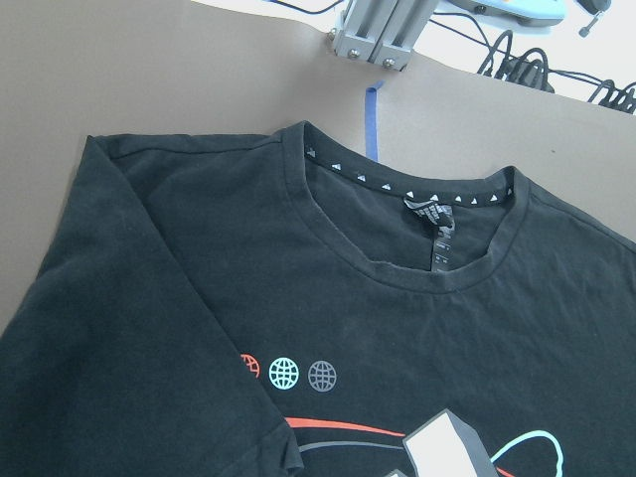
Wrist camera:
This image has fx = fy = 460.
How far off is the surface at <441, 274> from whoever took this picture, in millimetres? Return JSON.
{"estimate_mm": 324}
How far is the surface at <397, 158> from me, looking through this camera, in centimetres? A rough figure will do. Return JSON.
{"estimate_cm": 37}
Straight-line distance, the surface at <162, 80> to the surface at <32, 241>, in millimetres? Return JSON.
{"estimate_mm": 148}
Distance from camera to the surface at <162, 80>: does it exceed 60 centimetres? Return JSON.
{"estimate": false}
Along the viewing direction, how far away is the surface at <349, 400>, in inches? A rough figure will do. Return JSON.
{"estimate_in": 11}
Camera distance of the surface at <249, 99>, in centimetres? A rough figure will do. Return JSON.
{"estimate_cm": 35}
